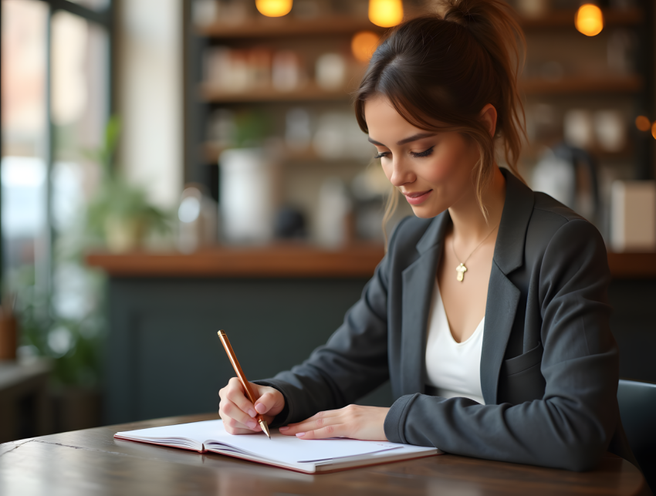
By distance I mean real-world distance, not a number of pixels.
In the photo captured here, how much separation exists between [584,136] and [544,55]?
0.71m

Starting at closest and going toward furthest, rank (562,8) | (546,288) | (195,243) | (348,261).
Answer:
1. (546,288)
2. (348,261)
3. (195,243)
4. (562,8)

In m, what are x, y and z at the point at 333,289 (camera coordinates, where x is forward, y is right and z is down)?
(2.56, 0.02, 0.15)

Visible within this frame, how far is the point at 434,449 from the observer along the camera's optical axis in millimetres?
1072

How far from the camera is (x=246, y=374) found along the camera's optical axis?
2656mm

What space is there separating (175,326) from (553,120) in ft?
10.6

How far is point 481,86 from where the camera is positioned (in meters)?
1.30

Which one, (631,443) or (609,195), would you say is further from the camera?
(609,195)

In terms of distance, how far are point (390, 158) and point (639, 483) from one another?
0.70m

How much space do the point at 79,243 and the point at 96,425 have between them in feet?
3.64

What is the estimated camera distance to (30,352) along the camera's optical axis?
3.89m

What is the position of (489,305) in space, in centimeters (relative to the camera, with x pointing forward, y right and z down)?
(128, 30, 11)

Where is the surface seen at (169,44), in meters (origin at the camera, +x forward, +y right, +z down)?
(5.16, -1.19, -1.53)

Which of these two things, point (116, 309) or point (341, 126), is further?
point (341, 126)

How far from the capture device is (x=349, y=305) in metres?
2.56

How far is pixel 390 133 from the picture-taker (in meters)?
1.24

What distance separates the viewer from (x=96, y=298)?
14.1 feet

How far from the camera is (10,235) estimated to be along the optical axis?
3928 mm

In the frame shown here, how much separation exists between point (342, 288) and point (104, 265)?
94cm

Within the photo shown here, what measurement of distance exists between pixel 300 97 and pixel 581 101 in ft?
6.65

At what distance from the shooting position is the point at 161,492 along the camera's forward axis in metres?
0.87

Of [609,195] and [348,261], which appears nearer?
[348,261]

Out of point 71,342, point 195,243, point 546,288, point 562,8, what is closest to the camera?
point 546,288
